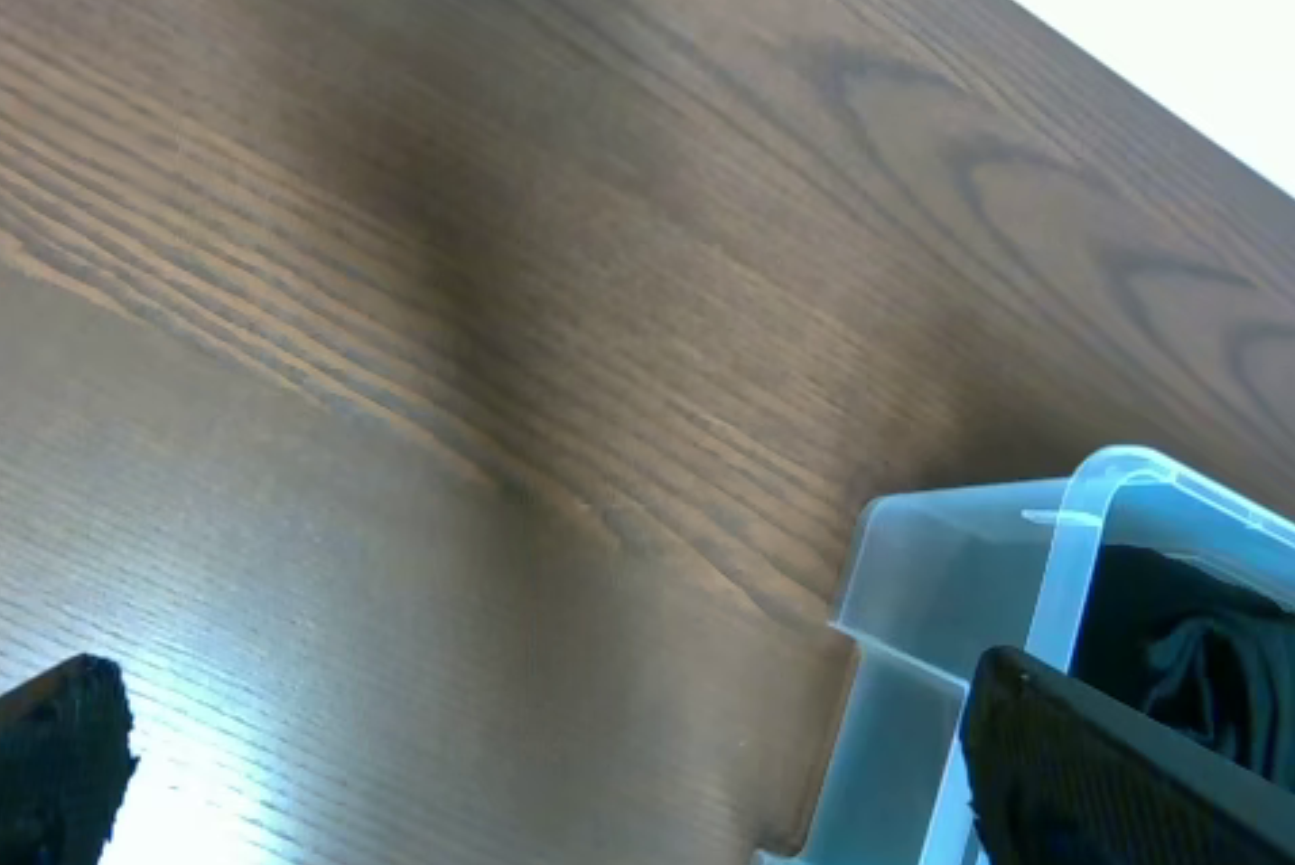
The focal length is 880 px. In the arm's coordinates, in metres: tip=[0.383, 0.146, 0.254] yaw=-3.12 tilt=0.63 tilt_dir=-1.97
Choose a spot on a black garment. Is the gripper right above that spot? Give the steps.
Black garment: at (1239, 671)
Going straight down, the gripper lands at: (326, 543)
Gap right in the picture ≈ 0.272 m
Gap up in the picture ≈ -0.032 m
Picture right, in the arm's axes = (cos(yaw), sin(yaw)) = (cos(-3.12), sin(-3.12)) = (-1.000, -0.022)
Picture up, in the arm's axes = (-sin(yaw), cos(yaw)) = (0.022, -1.000)
Move = gap right × picture right + gap up × picture up = 0.272 × (-1.000, -0.022) + (-0.032) × (0.022, -1.000) = (-0.273, 0.026) m
New position = tip + move = (0.383, 0.146) + (-0.273, 0.026) = (0.110, 0.172) m
Distance to move = √((-0.273)² + 0.026²) = 0.274 m
Lined up (within 0.02 m)? 0.274 ≥ 0.02, so no
